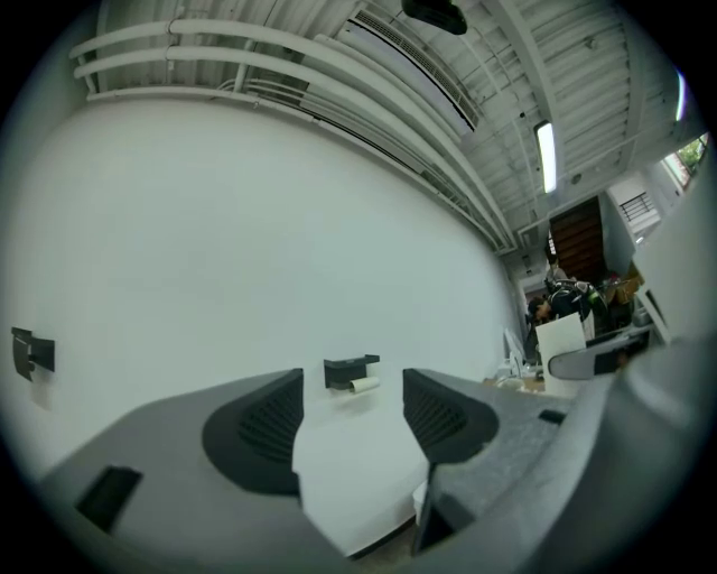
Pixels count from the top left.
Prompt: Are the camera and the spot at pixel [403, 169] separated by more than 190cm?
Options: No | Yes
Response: No

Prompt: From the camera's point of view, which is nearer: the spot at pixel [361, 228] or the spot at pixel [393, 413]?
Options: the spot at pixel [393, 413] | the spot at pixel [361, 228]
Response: the spot at pixel [393, 413]

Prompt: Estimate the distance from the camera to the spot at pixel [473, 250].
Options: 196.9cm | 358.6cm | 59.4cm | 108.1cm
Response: 196.9cm

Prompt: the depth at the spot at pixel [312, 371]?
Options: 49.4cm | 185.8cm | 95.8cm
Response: 49.4cm

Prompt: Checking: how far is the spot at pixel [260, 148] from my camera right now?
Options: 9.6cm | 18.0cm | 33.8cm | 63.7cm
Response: 63.7cm

